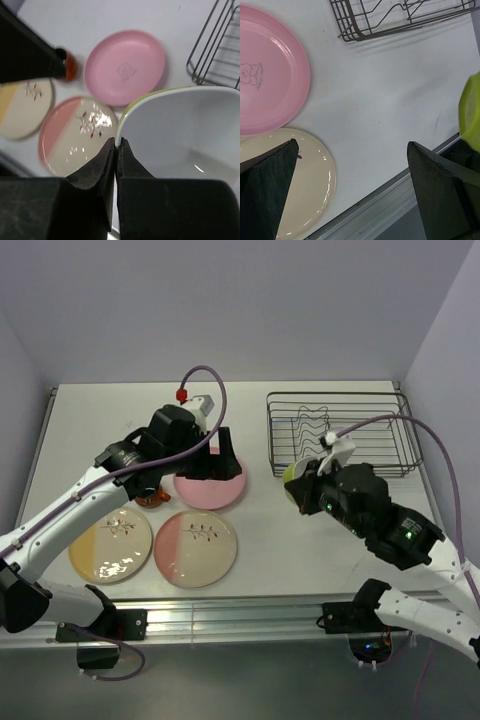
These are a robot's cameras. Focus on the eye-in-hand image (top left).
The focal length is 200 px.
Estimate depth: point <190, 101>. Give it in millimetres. 148
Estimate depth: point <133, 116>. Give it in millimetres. 142
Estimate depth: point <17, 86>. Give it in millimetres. 575
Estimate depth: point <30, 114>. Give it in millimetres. 527
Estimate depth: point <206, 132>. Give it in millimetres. 164
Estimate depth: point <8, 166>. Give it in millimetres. 509
